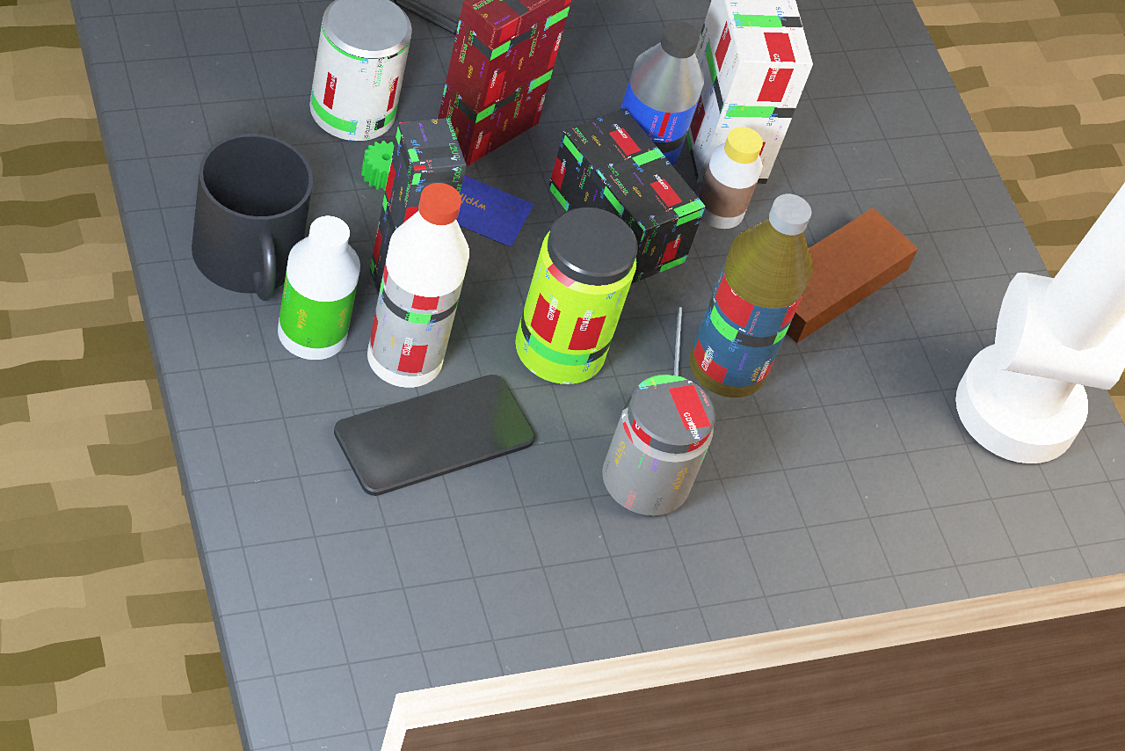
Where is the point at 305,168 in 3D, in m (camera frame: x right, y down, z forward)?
(-0.203, -0.163, 1.847)

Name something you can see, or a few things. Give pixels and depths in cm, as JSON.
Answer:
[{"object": "phone", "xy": [433, 434], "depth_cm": 181.7}, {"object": "bottle", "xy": [666, 88], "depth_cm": 193.9}]

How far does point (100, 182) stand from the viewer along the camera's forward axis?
280.3 cm

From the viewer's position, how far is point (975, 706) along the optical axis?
4.368 feet

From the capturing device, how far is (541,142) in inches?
80.10

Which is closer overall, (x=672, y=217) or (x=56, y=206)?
(x=672, y=217)

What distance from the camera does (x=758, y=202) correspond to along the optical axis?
2040 millimetres

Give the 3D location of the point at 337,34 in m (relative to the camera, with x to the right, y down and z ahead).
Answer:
(-0.184, -0.278, 1.911)

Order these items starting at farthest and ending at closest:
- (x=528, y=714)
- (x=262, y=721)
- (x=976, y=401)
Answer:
(x=976, y=401)
(x=262, y=721)
(x=528, y=714)

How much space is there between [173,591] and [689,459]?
907 millimetres

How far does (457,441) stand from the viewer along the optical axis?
1818 millimetres

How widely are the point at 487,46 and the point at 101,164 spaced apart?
1057 mm

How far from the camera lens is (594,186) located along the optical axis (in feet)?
6.355

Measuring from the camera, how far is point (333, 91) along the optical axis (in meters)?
1.947

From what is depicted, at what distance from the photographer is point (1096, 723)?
1408 millimetres

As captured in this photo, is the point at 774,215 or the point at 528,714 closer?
the point at 528,714

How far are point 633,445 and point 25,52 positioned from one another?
1.426 metres

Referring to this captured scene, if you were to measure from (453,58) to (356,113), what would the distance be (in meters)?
0.098
